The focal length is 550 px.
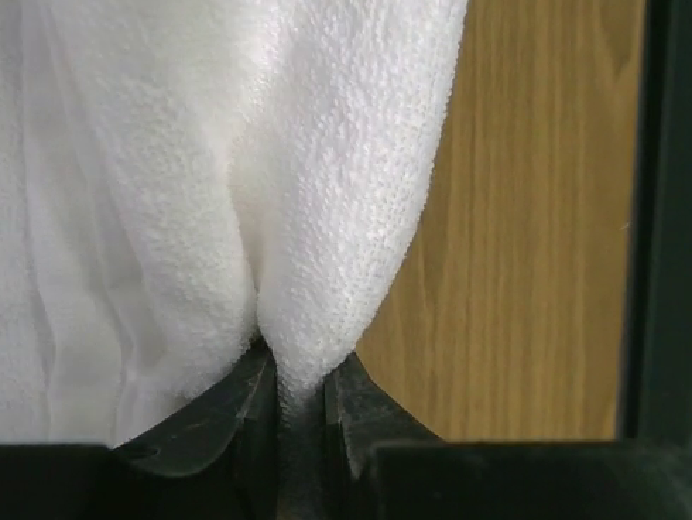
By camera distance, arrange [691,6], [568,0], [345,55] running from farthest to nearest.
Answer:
1. [691,6]
2. [568,0]
3. [345,55]

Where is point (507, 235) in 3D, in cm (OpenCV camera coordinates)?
(5.8, -0.9, 20.3)

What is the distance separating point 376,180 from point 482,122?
98mm

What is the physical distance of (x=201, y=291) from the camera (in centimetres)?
10.9

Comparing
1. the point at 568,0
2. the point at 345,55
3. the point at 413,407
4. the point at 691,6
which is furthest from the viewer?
the point at 691,6

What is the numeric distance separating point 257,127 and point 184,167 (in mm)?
16

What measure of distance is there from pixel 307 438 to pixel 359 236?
4.3 centimetres

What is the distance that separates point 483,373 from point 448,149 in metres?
0.08

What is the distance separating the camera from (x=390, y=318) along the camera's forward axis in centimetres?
17.8

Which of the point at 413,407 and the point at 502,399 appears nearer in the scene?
the point at 413,407

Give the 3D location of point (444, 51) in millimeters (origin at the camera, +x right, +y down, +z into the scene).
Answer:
(19, -40, 108)

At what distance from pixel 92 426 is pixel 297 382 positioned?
0.05 metres

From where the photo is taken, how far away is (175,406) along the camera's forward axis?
0.378 feet

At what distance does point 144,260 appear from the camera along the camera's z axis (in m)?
0.11

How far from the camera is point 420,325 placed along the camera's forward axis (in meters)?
0.18

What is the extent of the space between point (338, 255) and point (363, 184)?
1.4cm

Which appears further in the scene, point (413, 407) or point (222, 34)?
point (413, 407)

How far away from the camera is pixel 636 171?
0.782ft

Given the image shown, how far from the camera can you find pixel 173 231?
106 mm

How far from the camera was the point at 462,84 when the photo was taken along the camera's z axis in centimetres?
18.5

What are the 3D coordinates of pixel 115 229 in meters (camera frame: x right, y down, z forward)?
(-0.048, -0.006, 0.114)

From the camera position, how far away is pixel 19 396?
0.11m

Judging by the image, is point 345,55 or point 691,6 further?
point 691,6
